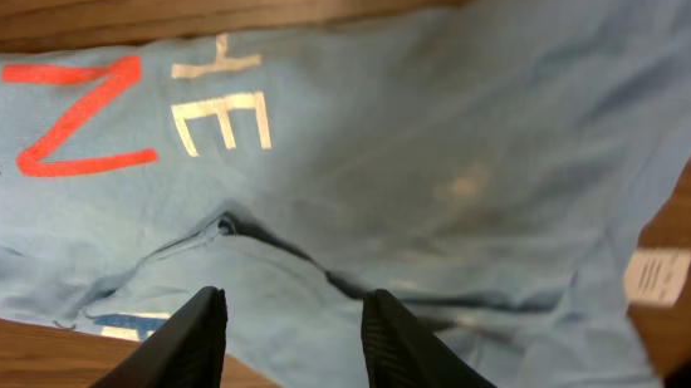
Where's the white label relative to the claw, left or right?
Right
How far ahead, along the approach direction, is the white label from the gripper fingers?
2.4 inches
